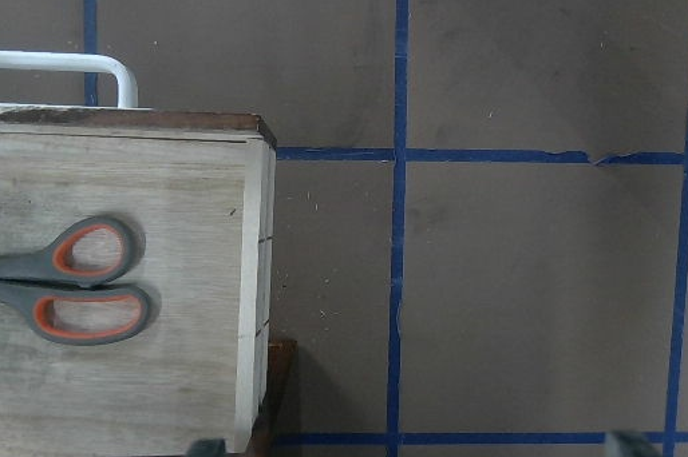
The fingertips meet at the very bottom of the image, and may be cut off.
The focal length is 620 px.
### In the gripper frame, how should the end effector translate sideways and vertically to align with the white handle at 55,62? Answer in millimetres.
Left by 187 mm; up by 127 mm.

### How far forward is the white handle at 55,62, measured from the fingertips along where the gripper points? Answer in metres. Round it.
0.21 m.

